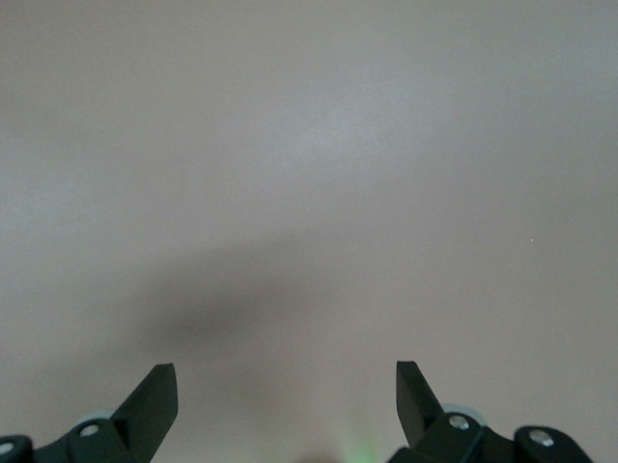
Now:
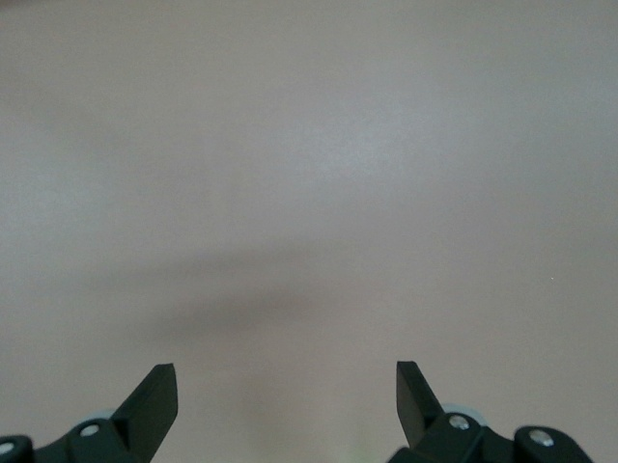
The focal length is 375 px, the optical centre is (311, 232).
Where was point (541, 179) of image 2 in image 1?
[515, 143]
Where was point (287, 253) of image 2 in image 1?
[270, 238]
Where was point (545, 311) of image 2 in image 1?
[528, 272]
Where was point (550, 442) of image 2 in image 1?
on the gripper
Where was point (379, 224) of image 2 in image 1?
[360, 201]
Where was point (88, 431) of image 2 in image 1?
on the gripper
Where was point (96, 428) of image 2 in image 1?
on the gripper
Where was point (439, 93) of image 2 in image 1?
[408, 63]
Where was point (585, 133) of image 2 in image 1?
[555, 93]
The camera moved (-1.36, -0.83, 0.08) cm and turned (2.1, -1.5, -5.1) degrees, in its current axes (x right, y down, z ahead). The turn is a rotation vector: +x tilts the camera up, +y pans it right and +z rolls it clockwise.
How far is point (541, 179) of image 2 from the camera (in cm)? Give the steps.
In image 1: (515, 143)
Lens distortion: small
Without the rotation = (515, 143) rotated by (-2.1, 1.5, 5.1) degrees = (533, 175)
Disparity in x = 533 - 541 = -8 px, too small to triangulate
Estimated depth ~ 62.2 cm
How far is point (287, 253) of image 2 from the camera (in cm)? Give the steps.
In image 1: (270, 238)
Lens distortion: small
Without the rotation = (270, 238) rotated by (-2.1, 1.5, 5.1) degrees = (279, 248)
Disparity in x = 279 - 287 = -8 px, too small to triangulate
Estimated depth ~ 64.4 cm
